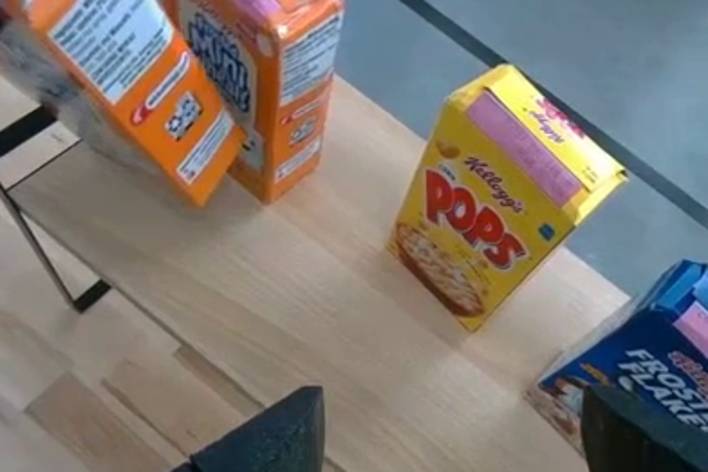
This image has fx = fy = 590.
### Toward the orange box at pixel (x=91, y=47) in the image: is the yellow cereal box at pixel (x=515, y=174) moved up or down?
up

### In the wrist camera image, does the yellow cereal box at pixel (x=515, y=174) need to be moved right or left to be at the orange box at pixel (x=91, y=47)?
left

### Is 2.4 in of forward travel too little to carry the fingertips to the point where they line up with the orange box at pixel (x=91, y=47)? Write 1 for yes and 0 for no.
1

